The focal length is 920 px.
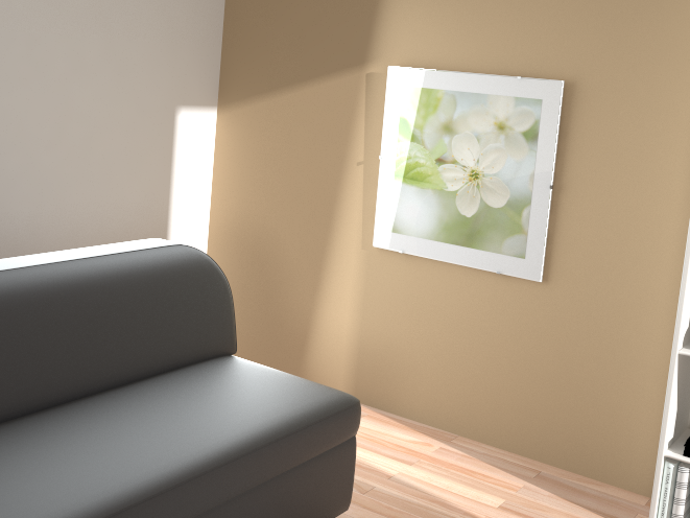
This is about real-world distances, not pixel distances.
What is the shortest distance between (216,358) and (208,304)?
0.19 metres

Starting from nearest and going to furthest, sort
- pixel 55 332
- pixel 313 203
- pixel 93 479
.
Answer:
pixel 93 479, pixel 55 332, pixel 313 203

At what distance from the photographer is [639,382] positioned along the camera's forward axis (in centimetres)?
359

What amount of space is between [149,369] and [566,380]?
1694mm

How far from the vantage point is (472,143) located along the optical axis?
12.5 feet

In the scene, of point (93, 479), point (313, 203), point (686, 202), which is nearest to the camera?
point (93, 479)

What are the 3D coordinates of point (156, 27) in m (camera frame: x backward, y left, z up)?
(-4.18, 0.87, 1.07)

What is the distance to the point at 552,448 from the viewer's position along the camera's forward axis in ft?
12.5

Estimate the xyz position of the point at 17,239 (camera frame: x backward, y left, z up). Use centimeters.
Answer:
(-379, 135, 8)

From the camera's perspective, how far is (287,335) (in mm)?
4542

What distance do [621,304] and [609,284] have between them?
0.09 meters

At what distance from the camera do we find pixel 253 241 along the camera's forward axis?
15.1ft

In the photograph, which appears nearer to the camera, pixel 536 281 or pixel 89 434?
pixel 89 434

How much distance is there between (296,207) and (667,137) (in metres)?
1.77

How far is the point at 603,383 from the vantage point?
3665mm

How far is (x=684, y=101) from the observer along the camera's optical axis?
3349 mm

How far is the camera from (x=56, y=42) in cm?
375

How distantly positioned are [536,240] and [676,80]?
2.72 ft

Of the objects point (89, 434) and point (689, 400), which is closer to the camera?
point (89, 434)

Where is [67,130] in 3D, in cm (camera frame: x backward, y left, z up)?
(-389, 118, 55)

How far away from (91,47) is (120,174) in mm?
599

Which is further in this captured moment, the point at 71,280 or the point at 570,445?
the point at 570,445

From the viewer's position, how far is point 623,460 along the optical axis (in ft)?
12.0
